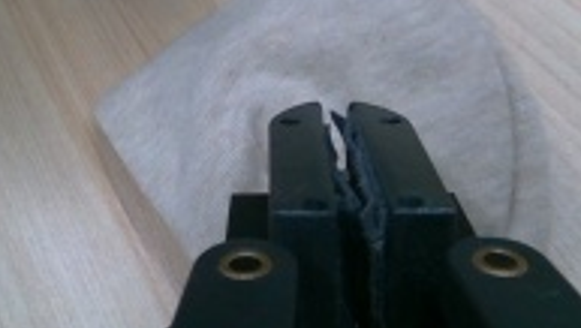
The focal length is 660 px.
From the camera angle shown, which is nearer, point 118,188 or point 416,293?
point 416,293

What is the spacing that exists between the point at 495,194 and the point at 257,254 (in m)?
0.057

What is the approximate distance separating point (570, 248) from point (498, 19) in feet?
0.198

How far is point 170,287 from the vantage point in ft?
0.490

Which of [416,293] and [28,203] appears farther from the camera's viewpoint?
[28,203]

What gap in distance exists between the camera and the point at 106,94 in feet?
0.558

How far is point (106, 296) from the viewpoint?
0.494ft

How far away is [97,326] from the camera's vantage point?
0.148m

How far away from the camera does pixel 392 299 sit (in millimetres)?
71

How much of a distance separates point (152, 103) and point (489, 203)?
8.8 centimetres

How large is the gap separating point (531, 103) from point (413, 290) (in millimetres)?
99

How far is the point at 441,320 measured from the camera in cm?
7.1

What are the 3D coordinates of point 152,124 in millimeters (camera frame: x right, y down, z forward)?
(-34, -10, 159)

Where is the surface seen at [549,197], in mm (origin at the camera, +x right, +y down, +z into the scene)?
(57, 7, 146)

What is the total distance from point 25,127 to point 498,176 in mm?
122

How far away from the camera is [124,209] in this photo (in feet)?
0.521

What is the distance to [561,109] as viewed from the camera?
15.4 centimetres

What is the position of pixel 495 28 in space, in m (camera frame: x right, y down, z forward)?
(0.052, -0.035, 0.165)

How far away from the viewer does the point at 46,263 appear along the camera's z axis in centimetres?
15.6

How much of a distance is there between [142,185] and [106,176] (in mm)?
13
